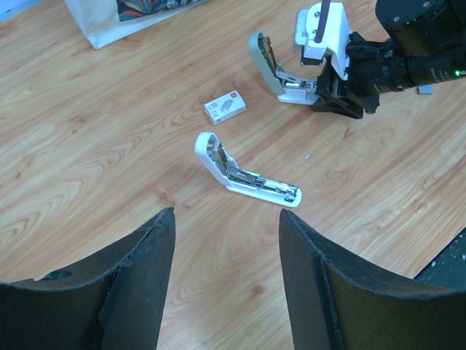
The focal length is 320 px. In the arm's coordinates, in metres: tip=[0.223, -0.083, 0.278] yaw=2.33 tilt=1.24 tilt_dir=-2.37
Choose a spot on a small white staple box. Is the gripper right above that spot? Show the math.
Small white staple box: pixel (226, 106)
Where the gripper would land: (227, 263)
Error right in the image ≈ -0.004 m
Error up in the image ≈ 0.222 m
Image right, in the arm's axes = (cos(yaw), sin(yaw)) = (cos(2.33), sin(2.33)) = (-0.688, 0.725)
Image up, in the arm's axes = (-sin(yaw), cos(yaw)) = (-0.725, -0.688)
Move = error right · image right + error up · image up = -0.004 · (-0.688, 0.725) + 0.222 · (-0.725, -0.688) = (-0.158, -0.156) m
Goal = tip + move = (0.223, -0.083) + (-0.158, -0.156) = (0.065, -0.239) m
Distance to move = √((-0.158)² + (-0.156)²) = 0.222 m
Lined up (within 0.02 m)? 0.222 ≥ 0.02, so no
